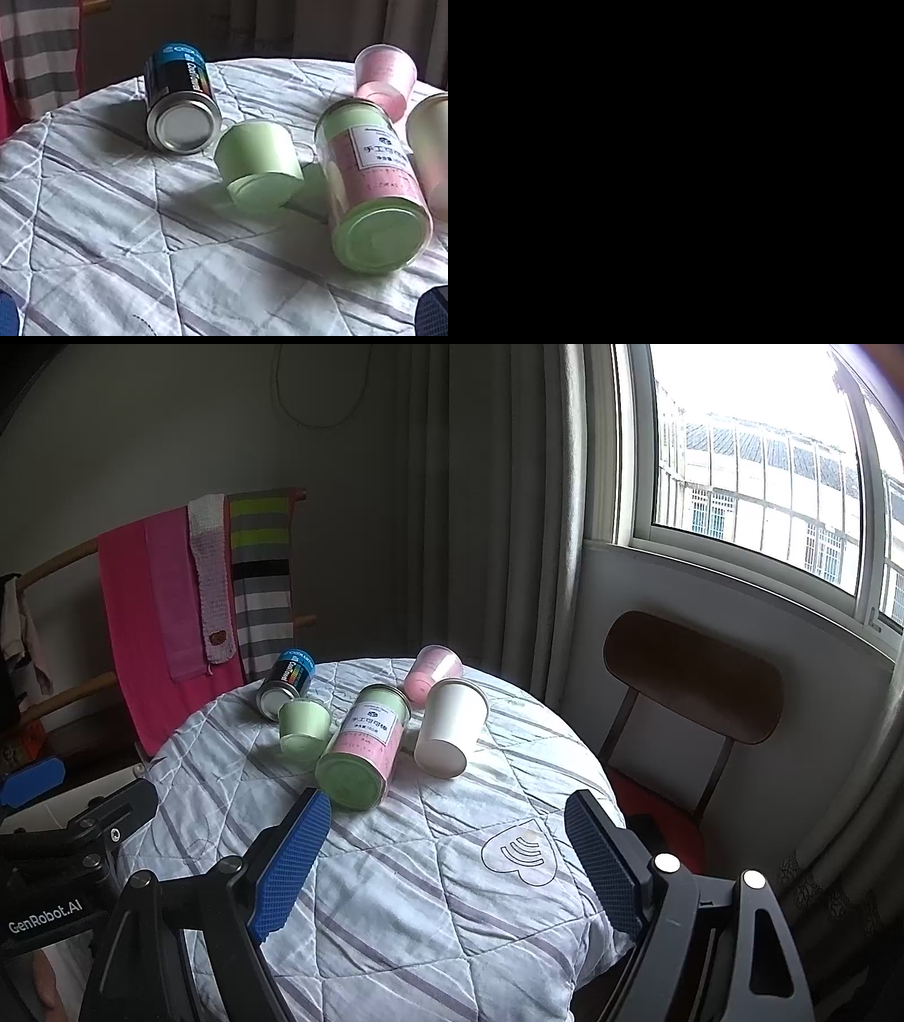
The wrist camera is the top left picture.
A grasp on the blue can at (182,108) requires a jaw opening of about 6 centimetres.
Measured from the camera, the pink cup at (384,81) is 43 centimetres away.
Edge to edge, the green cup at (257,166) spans 6 centimetres.
